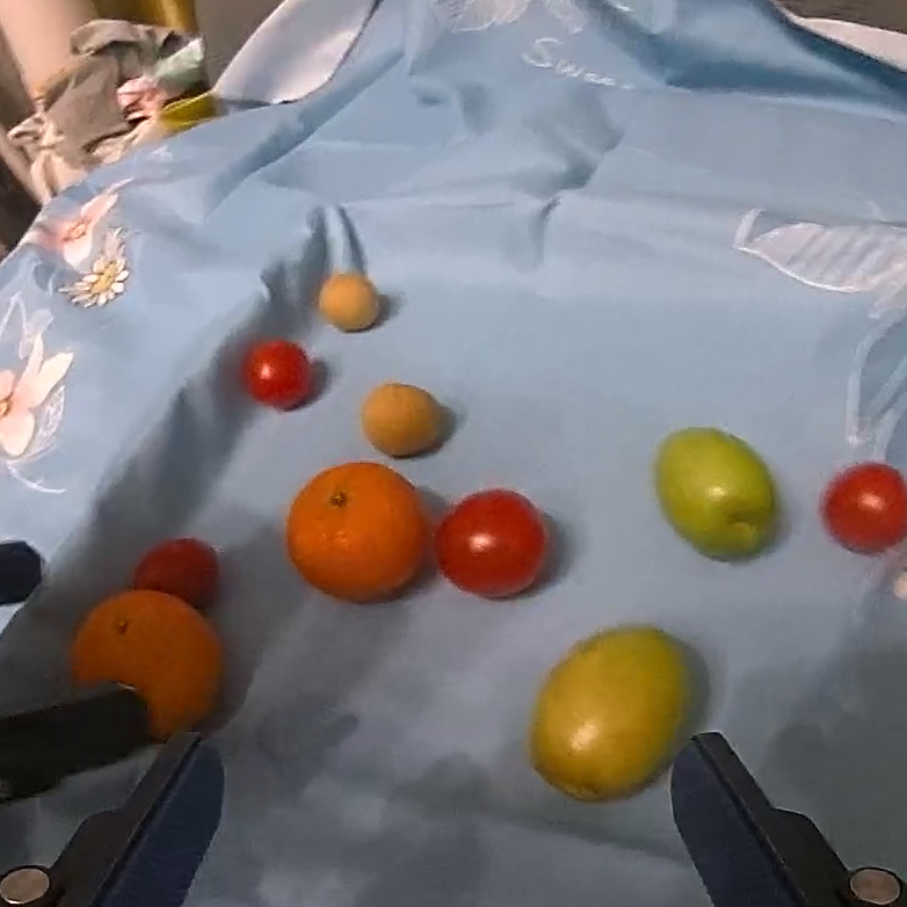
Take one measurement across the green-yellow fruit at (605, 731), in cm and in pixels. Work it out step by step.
Physical span ~ 4.2 cm
Edges: (587, 801), (633, 627)
Span in pixels = sqrt((633 - 587)**2 + (801 - 627)**2) = 180 px
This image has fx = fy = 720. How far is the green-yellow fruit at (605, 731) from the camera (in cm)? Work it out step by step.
Distance = focal length * physical span / span in pixels = 720 * 4.2 / 180 = 16.8 cm
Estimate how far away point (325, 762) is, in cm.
18.7
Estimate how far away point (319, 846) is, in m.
0.162
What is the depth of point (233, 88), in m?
0.561
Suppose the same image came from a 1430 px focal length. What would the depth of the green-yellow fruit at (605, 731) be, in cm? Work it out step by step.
Distance = focal length * physical span / span in pixels = 1430 * 4.2 / 180 = 33.4 cm
